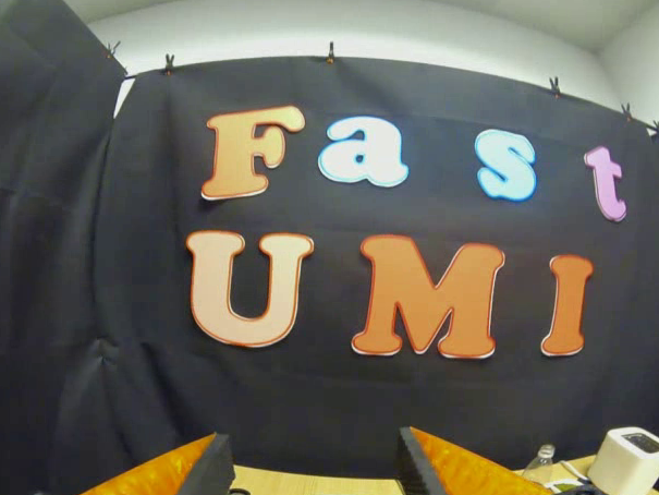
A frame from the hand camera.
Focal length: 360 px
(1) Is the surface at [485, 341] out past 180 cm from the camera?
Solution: No
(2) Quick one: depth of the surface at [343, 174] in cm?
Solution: Roughly 85.6 cm
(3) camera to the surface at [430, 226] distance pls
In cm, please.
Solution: Roughly 81.1 cm
